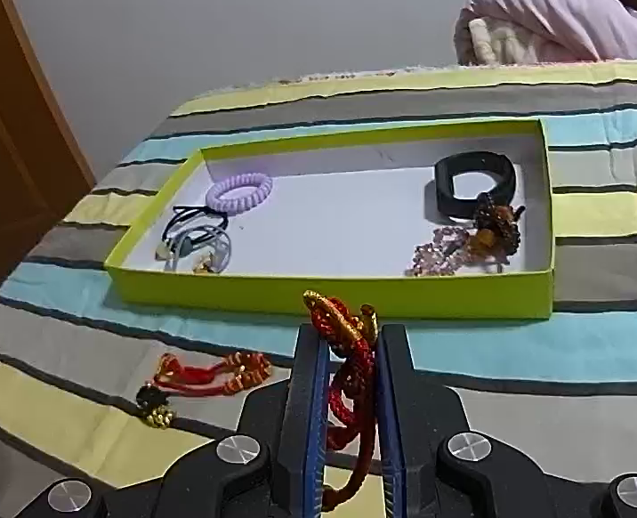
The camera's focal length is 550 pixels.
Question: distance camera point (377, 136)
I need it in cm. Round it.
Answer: 39 cm, roughly.

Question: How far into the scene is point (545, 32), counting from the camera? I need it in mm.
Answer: The depth is 631 mm.

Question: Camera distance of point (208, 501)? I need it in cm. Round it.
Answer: Close to 7 cm.

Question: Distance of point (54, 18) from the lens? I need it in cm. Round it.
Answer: I'd estimate 122 cm.

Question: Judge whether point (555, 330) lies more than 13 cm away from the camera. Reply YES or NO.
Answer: YES

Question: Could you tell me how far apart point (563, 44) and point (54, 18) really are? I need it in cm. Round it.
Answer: It comes to 124 cm.

